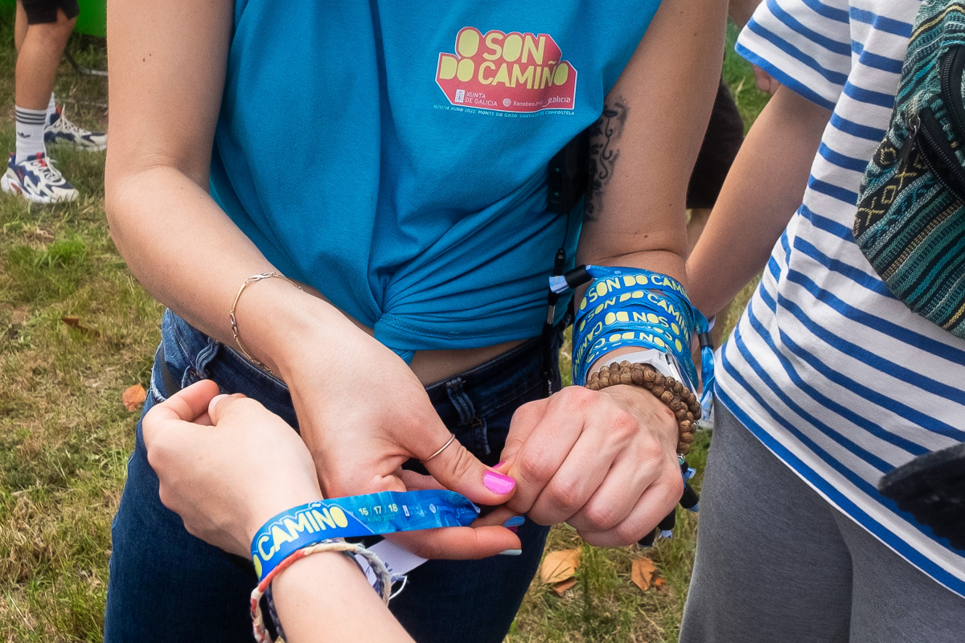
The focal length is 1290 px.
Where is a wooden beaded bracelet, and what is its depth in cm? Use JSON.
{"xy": [659, 390], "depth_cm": 80.6}
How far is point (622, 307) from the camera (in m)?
0.833
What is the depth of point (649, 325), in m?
0.826
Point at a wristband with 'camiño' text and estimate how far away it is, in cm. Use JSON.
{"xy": [355, 522], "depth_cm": 67.7}
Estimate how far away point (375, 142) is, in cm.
79.9
